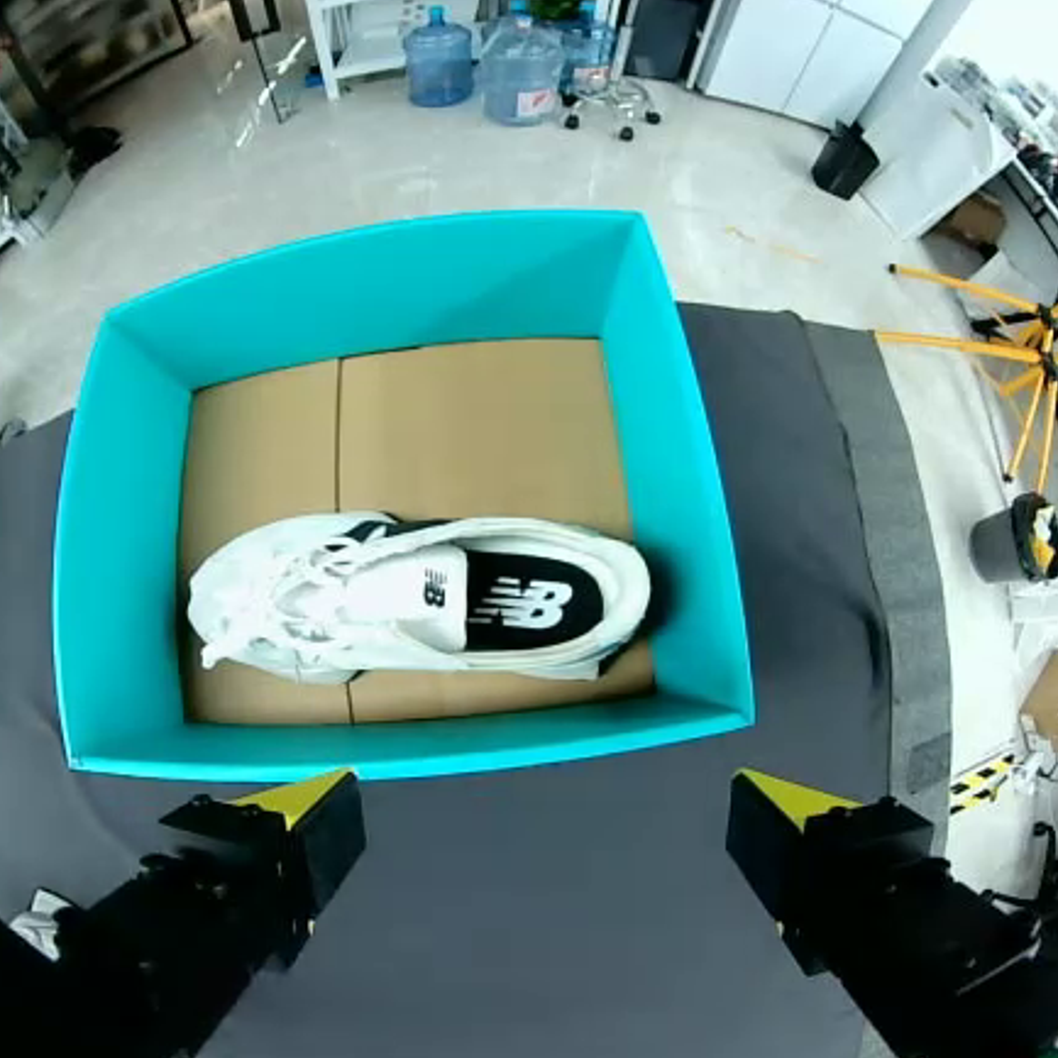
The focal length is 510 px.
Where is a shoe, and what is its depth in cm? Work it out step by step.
Location: (311, 599)
Edge pixels: (419, 524), (419, 668)
Size in pixels = 668 - 524 = 144 px
Actual size ~ 7.3 cm
Distance = focal length * actual size / size in pixels = 510 * 7.3 / 144 = 25.9 cm
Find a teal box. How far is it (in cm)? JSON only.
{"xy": [550, 272], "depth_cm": 29.5}
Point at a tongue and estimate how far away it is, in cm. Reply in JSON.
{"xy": [416, 590], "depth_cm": 25.5}
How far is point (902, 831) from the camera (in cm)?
6.1
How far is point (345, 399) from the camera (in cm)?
35.5
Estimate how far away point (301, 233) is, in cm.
115.1
